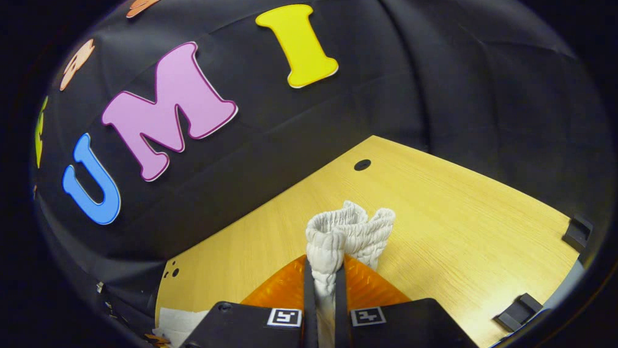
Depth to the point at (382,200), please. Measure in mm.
425 mm
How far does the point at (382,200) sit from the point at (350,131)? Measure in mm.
351 mm
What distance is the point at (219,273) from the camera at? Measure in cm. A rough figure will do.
47 cm
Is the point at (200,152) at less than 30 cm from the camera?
no
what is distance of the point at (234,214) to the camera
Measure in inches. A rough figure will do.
26 in
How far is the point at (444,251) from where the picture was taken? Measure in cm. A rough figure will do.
24 cm
